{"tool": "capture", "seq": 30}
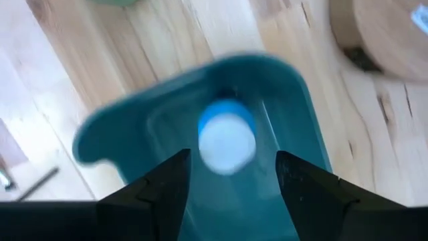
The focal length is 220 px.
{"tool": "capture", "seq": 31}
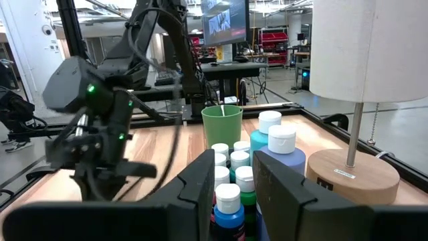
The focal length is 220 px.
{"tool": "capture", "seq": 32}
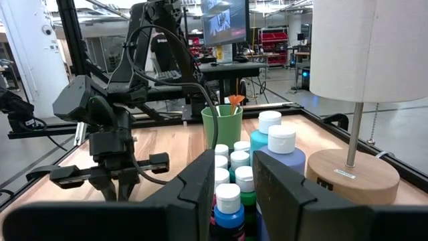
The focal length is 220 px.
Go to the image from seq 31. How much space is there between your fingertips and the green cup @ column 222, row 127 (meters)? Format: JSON {"estimate_m": 0.319}
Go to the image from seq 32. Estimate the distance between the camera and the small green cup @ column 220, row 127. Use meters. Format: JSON {"estimate_m": 0.429}
